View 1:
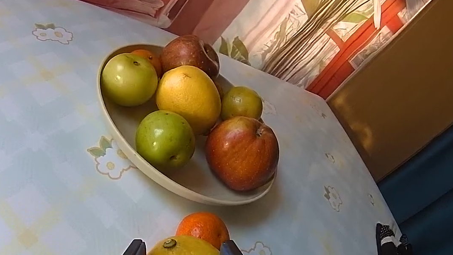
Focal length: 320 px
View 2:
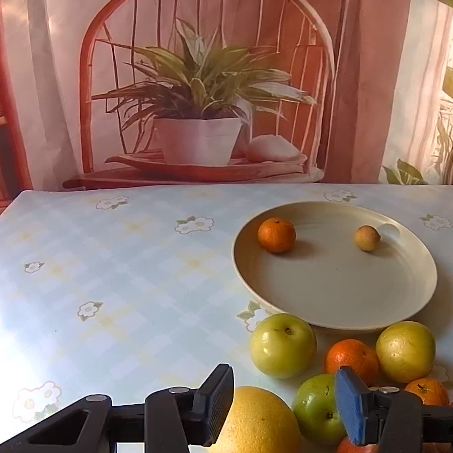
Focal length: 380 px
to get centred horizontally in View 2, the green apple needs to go left.
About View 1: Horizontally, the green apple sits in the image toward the left.
